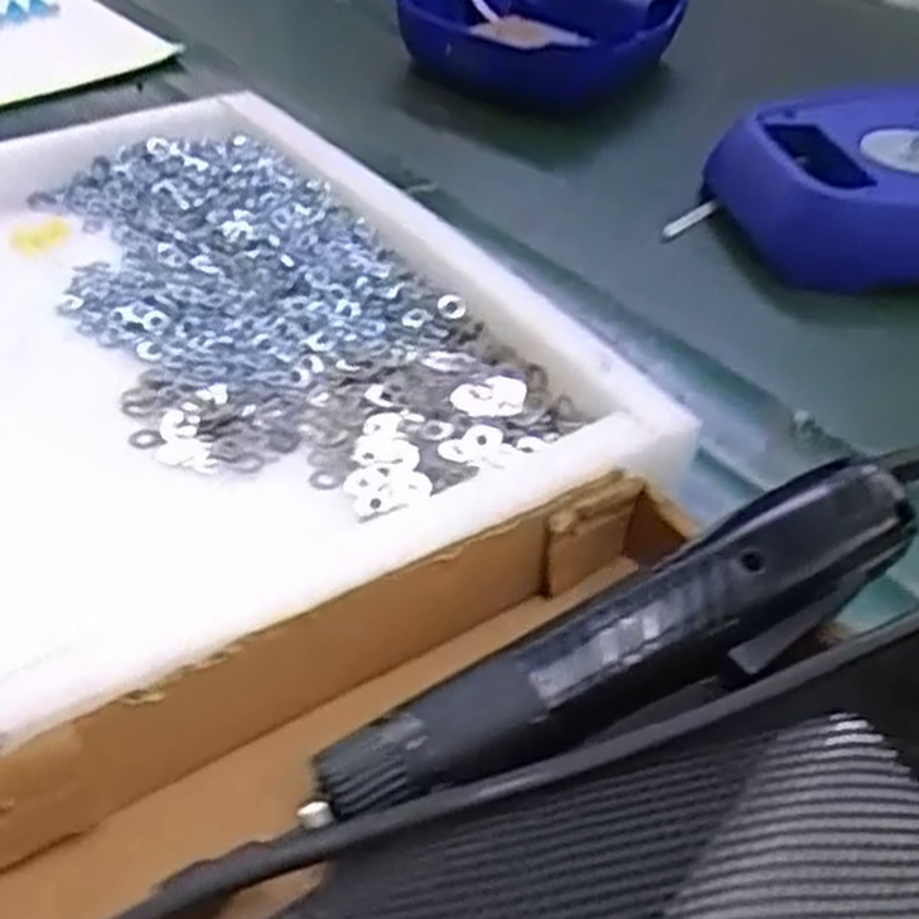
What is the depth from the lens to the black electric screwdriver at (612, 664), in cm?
30.3
